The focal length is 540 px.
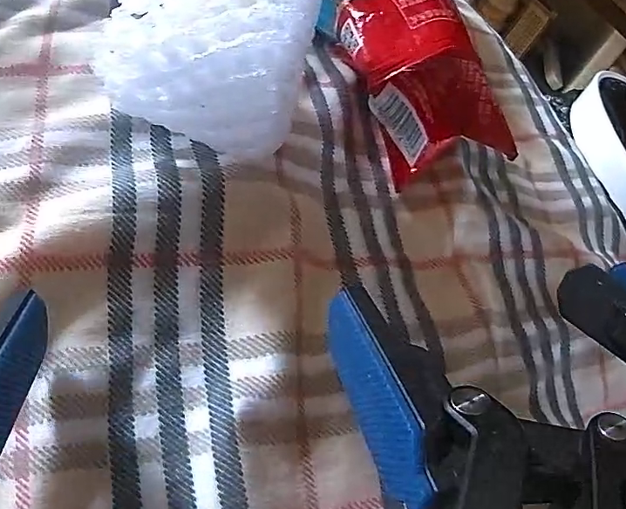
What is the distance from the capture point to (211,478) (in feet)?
0.402

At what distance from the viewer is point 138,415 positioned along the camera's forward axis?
122 millimetres

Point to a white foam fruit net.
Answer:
(218, 38)

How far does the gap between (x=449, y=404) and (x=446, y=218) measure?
131 millimetres

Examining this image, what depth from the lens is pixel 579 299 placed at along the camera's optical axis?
153 millimetres

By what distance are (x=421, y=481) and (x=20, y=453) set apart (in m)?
0.086

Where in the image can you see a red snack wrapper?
(427, 73)

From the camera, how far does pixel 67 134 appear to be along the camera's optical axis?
5.72 inches

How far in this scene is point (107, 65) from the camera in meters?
0.125

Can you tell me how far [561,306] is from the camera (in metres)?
0.158

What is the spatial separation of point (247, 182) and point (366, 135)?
69mm

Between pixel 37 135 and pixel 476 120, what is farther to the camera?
pixel 476 120

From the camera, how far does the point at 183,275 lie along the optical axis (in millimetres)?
144

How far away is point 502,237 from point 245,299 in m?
0.123

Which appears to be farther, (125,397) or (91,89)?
(91,89)

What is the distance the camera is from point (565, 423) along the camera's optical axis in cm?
18.9

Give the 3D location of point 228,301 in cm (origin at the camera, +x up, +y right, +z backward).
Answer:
(-1.3, -2.3, -14.7)

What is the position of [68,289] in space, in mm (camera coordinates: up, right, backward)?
(-10, -60, -126)

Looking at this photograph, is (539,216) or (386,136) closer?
(386,136)
